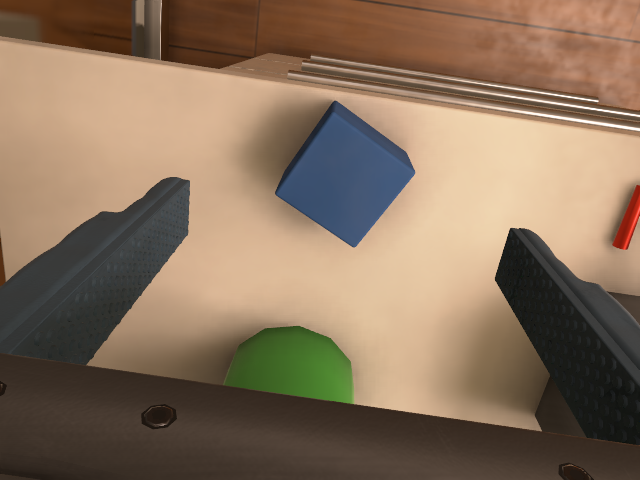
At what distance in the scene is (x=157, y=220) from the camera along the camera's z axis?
16.9cm

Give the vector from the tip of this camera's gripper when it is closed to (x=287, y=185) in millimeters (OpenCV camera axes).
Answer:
(-30, -28, 90)

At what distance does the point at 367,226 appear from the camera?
1.002 feet

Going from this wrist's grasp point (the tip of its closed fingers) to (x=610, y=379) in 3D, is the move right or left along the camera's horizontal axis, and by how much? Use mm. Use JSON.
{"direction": "right", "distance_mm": 60}

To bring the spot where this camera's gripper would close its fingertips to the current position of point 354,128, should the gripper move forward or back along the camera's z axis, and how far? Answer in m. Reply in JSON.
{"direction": "forward", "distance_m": 0.076}

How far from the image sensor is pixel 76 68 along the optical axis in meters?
0.327

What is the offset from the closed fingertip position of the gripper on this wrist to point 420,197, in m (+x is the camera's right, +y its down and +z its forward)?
(0.058, -0.025, 0.140)

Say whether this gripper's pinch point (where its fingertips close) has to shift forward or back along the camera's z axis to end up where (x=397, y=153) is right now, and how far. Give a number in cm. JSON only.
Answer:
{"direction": "forward", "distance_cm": 9.6}

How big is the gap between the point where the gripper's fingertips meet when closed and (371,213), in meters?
0.097

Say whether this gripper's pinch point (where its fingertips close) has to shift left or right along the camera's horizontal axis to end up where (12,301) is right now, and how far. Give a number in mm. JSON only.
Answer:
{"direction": "left", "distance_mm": 76}

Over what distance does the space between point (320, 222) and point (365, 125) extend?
0.067m

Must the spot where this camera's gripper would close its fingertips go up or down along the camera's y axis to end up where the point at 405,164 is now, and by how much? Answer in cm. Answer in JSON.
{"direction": "up", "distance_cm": 3.9}

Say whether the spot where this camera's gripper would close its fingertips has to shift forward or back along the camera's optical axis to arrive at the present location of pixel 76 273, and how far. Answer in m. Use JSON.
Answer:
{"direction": "back", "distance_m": 0.084}

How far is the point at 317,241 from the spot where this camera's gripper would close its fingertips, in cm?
15.8

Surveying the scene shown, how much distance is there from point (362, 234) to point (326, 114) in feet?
0.247

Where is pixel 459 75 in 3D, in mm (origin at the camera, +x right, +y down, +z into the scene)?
(296, -349, 1076)

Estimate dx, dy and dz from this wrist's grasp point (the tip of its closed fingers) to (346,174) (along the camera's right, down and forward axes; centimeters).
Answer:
(0.5, -3.4, 8.6)

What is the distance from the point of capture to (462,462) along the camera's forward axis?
7.0 centimetres

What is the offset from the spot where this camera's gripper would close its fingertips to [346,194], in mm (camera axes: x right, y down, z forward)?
(5, -23, 90)

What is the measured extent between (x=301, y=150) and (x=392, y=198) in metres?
0.064
